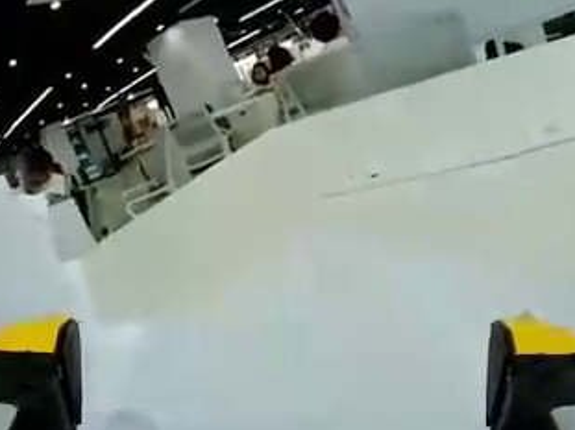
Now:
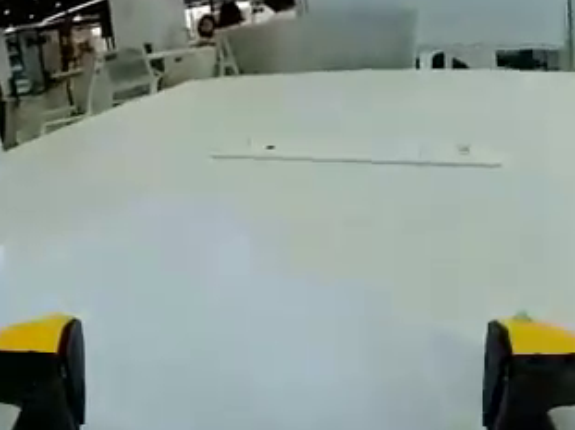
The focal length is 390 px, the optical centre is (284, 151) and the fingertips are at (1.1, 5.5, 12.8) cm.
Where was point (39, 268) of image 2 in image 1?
[187, 339]
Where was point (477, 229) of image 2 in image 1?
out of view
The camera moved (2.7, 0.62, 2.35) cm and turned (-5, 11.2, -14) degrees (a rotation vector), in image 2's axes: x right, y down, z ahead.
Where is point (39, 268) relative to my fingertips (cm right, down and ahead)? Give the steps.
Match in image 1: (187, 339)
Lens distortion: too large to triangulate
Depth by eye: about 23.3 cm
Right of the camera: about -17.7 cm
Down from the camera: about 8.5 cm
Offset = (right, down, depth) - fingertips = (-17.7, 8.5, 23.3) - (1.1, 5.5, 12.8) = (-18.8, 3.0, 10.5) cm
Between the fingers? no
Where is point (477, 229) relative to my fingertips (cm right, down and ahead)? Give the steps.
Match in image 1: out of view, so can't triangulate
Depth by eye: about 22.6 cm
Right of the camera: about 12.5 cm
Down from the camera: about 5.1 cm
Offset = (right, down, depth) - fingertips = (12.5, 5.1, 22.6) - (1.1, 5.5, 12.8) = (11.4, -0.4, 9.8) cm
Between the fingers? no
